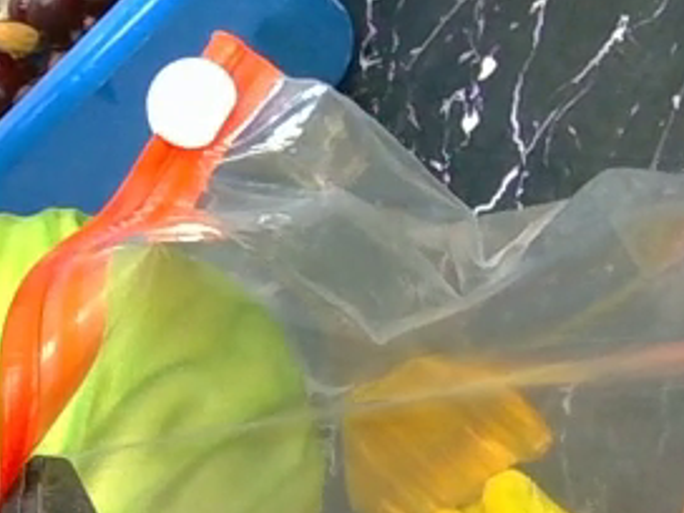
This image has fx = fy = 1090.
<question>how far away is the zip-top bag at column 607, row 242 from the camera in this shot
1. 15.2 inches 2. 10.8 inches</question>
<answer>1</answer>
<question>distance from camera to the zipper at column 66, row 305?
1. 5.7 inches 2. 4.1 inches</question>
<answer>1</answer>
<question>How far is the spot at pixel column 662, row 49 from me, looking through this camera?
1. 27.4 inches 2. 15.9 inches 3. 9.2 inches 4. 47.1 inches</question>
<answer>2</answer>
